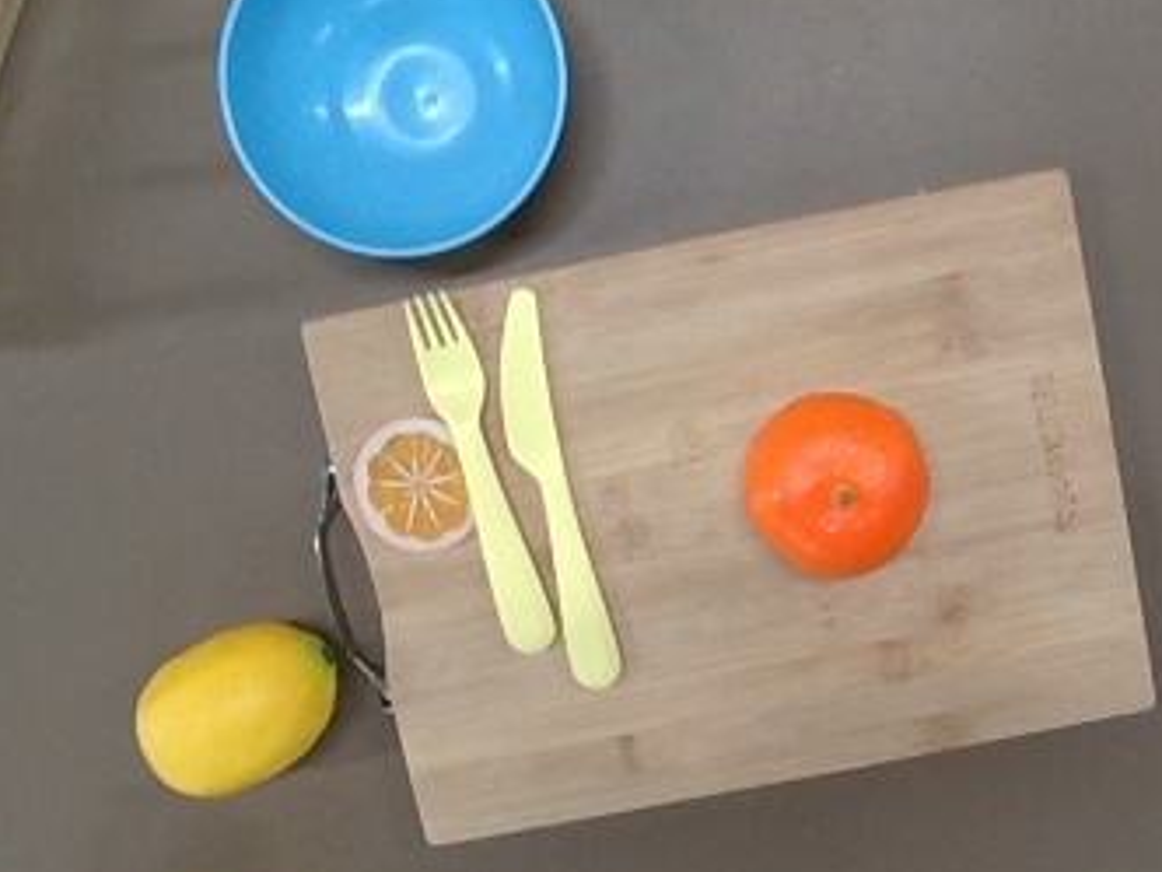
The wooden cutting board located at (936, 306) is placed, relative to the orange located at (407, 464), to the right in this shot.
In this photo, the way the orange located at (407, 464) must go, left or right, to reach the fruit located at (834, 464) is right.
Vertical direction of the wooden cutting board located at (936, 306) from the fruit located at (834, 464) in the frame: up
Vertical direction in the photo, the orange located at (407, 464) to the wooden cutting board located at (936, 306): up.
